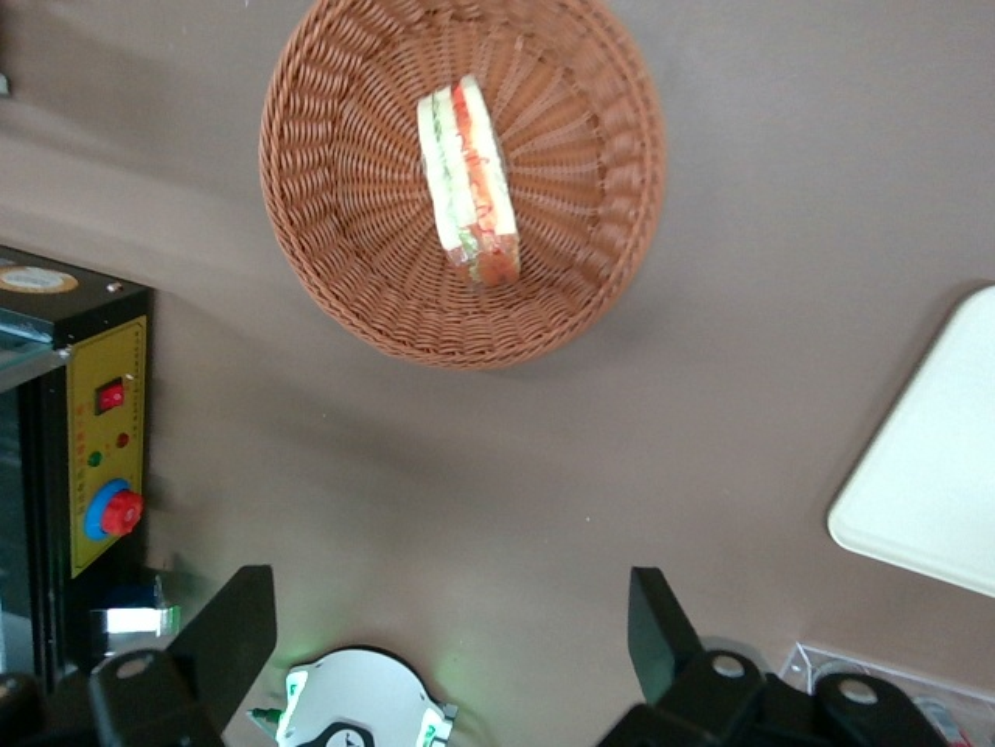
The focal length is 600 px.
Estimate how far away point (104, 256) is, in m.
0.54
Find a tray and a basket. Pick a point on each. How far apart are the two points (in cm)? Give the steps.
Tray: pixel (933, 467), depth ≈ 53.5 cm
Basket: pixel (344, 280), depth ≈ 48.8 cm
Difference across the image ≈ 53.7 cm
Depth difference = 53.5 - 48.8 = 4.7 cm
Straight-line distance = √(difference across the image² + depth difference²) = √(53.7² + 4.7²) = 53.9 cm
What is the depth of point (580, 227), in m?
0.48
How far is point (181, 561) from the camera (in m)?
0.66
